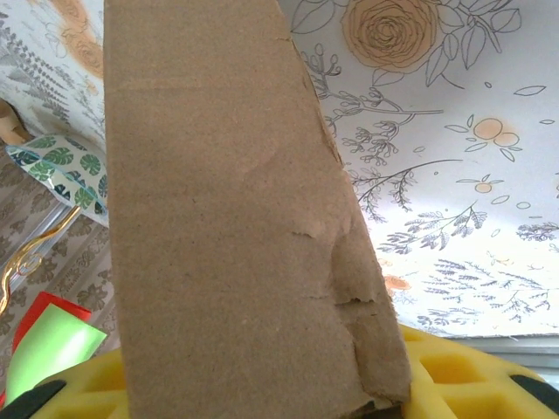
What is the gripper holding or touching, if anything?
It appears to be holding a flat piece of brown cardboard between its yellow fingers.
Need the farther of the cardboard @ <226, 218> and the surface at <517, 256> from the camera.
the surface at <517, 256>
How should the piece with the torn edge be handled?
Grip it gently away from the torn edge so that it doesn't rip or bend further.
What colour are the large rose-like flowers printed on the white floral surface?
They are a pale orange or peach colour.
